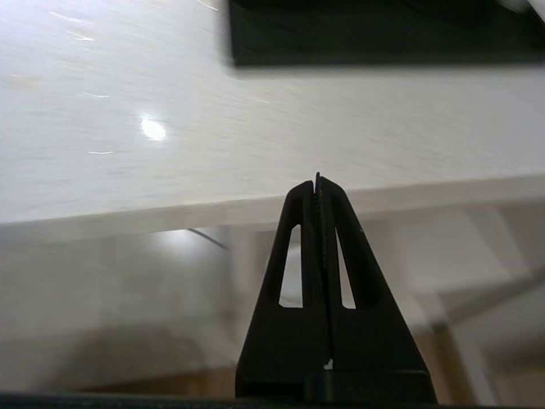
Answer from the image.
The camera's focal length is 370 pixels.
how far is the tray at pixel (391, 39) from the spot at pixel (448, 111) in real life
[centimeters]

9.8

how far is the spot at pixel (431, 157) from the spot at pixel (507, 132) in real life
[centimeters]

9.0

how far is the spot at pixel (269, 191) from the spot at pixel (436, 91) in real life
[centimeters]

20.5

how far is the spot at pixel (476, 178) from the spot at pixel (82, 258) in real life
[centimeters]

102.6

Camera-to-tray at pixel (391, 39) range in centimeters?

36.8

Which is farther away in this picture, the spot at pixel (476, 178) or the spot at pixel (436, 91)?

spot at pixel (436, 91)

